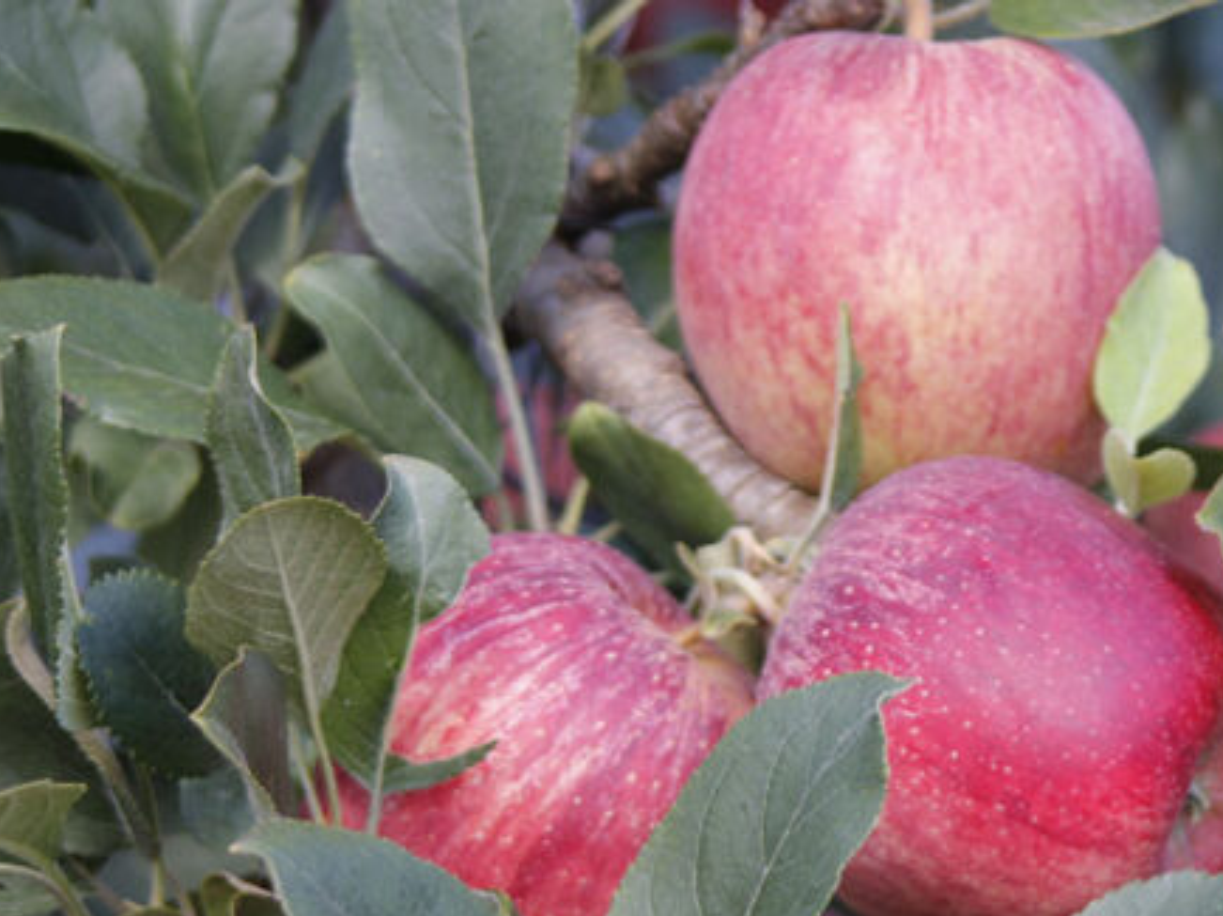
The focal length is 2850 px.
Measured from the camera, the twig seen at x=646, y=384 sits behind the green leaf seen at x=43, y=508 by 12 cm.
From where the picture was taken, the apple seen at x=1029, y=706 is about 42 cm away.
The straight-line distance between the twig seen at x=646, y=384 and the apple seen at x=1029, y=706 is 14 cm.
